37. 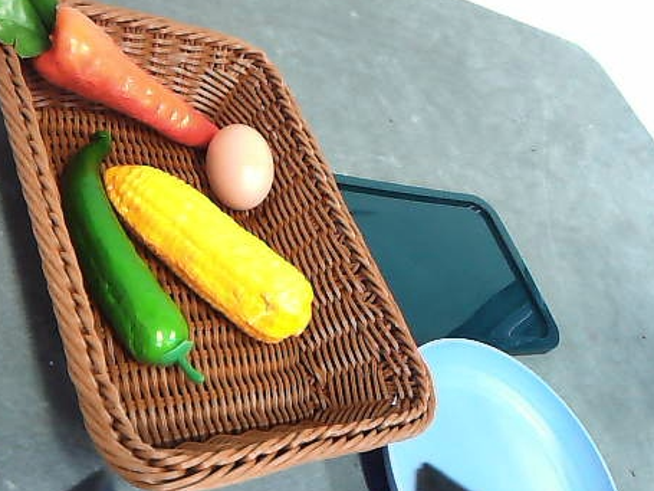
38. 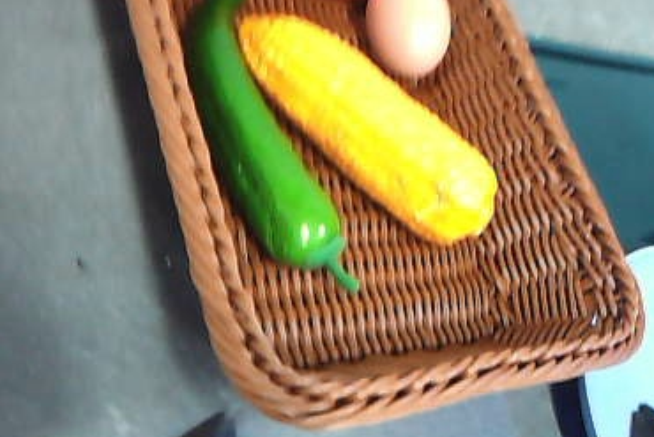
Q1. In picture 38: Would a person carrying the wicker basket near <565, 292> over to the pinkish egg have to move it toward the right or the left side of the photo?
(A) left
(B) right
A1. (A) left

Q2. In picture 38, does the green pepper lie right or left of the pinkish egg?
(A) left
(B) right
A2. (A) left

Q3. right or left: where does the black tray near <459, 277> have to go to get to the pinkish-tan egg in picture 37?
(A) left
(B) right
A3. (A) left

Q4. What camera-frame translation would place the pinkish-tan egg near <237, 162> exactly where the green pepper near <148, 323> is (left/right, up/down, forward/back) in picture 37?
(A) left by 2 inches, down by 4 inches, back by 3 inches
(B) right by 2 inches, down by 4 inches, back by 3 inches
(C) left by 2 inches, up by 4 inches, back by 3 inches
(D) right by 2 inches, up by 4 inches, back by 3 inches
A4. (A) left by 2 inches, down by 4 inches, back by 3 inches

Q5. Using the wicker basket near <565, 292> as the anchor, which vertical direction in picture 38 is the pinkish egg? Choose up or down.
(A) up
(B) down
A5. (A) up

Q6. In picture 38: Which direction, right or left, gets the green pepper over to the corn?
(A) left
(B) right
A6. (B) right

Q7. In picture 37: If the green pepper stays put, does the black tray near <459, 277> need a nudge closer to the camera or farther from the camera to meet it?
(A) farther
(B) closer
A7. (B) closer

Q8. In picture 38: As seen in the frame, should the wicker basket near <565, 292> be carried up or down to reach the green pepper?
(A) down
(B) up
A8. (B) up

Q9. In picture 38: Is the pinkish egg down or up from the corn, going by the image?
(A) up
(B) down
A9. (A) up

